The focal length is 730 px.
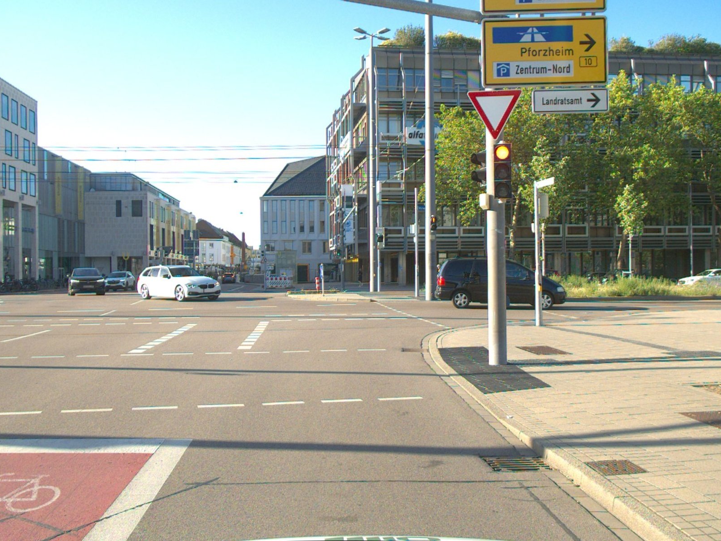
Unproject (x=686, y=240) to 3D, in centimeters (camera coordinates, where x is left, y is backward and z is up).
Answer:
(-3108, -7004, 278)

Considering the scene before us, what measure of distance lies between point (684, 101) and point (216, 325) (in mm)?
48466

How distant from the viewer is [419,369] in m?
11.0

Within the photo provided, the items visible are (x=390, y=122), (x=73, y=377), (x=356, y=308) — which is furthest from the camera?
(x=390, y=122)

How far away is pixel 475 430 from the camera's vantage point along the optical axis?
7004mm

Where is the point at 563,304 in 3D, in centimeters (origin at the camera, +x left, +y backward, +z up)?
(-753, -2727, -119)

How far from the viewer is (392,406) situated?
8.06m

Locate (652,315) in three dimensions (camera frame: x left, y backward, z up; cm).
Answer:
(-854, -2152, -125)

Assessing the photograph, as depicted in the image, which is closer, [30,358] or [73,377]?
[73,377]

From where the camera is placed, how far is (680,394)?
823cm

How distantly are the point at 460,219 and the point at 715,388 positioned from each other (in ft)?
215

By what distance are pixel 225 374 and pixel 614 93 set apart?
706 cm

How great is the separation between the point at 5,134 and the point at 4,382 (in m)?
75.8

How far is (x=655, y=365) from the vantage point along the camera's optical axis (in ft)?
34.7

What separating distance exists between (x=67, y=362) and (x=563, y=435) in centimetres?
816

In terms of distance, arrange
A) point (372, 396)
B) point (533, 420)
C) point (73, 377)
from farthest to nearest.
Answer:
1. point (73, 377)
2. point (372, 396)
3. point (533, 420)

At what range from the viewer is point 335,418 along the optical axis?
7.31m

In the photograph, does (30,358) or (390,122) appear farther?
(390,122)

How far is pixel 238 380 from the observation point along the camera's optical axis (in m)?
9.74

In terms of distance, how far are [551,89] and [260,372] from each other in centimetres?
603

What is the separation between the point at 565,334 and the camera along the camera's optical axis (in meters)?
15.8

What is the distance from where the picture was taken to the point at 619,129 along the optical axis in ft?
197

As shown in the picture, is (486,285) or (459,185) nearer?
(486,285)
